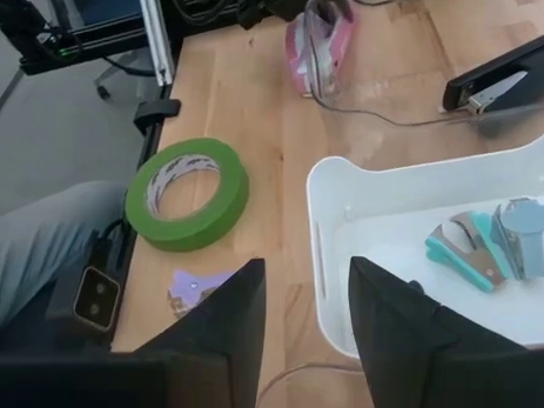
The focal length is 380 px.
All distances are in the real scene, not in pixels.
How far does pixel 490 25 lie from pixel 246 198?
1.098 ft

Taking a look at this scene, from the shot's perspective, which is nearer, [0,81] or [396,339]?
[396,339]

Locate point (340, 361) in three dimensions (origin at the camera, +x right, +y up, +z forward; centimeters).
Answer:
(4.8, -11.0, 26.2)

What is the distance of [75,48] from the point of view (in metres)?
0.60

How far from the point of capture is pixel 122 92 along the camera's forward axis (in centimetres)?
211.1

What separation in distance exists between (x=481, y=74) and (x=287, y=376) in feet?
0.99

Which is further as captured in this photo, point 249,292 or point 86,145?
point 86,145

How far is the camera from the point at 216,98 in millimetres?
464

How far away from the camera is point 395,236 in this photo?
298 mm

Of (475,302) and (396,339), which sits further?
(475,302)

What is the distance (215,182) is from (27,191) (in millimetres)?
1847

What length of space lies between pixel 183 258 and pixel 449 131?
0.27 m

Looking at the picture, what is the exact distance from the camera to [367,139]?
1.218 ft

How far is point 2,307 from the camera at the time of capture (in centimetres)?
65.4

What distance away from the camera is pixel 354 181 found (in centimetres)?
27.9

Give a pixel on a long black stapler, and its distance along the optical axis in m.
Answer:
[511, 71], 0.337 m

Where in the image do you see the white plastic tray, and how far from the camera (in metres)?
(330,228), 0.300 metres

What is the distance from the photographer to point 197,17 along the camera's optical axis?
0.56 meters

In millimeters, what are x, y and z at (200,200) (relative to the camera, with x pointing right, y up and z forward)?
(-71, 3, 378)
